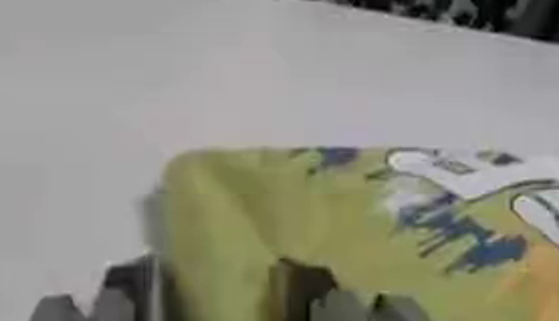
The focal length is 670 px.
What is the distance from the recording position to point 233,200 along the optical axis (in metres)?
0.284

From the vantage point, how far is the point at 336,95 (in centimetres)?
45.6

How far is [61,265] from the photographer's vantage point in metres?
0.230

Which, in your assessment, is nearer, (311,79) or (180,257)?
(180,257)

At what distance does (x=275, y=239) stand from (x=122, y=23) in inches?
10.37

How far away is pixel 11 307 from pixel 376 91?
0.332 meters

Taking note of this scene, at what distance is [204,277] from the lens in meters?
0.236

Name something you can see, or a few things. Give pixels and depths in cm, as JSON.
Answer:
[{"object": "T-shirt", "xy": [479, 289], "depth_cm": 28.3}]

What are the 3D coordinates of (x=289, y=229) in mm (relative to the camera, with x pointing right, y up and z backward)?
(3, -28, -282)

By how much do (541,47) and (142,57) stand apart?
477mm

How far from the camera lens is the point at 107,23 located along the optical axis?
18.31 inches

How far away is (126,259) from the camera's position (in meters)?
0.244

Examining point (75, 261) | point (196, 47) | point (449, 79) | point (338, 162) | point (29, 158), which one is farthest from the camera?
point (449, 79)

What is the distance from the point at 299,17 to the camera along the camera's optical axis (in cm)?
60.1

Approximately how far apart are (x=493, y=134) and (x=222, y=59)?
188 mm

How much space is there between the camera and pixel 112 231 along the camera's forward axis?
0.256m

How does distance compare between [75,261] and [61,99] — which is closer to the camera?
[75,261]

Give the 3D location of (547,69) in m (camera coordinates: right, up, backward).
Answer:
(0.248, 0.087, -0.667)
